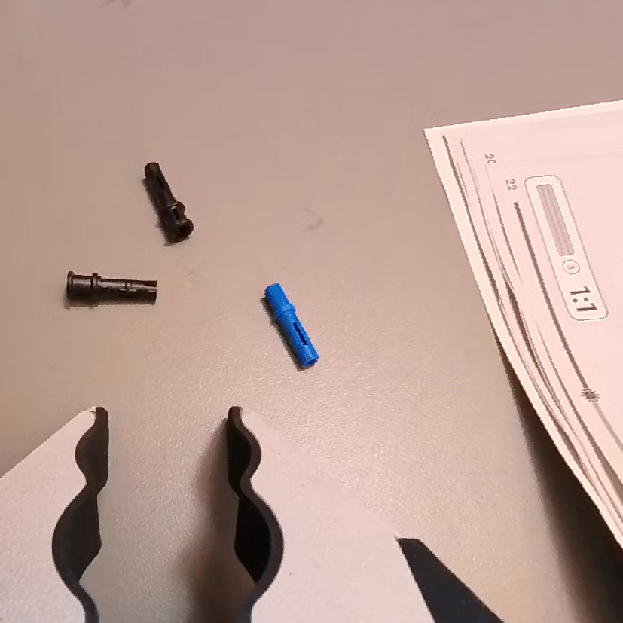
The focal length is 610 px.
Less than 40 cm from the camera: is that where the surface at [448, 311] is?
yes
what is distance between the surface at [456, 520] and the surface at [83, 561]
The distance is about 9.5 cm.
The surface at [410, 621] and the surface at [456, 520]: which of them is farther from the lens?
I'd go with the surface at [456, 520].
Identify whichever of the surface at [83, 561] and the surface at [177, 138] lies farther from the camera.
The surface at [177, 138] is more distant.
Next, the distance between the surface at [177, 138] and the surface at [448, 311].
About 9.3 cm, straight-line.
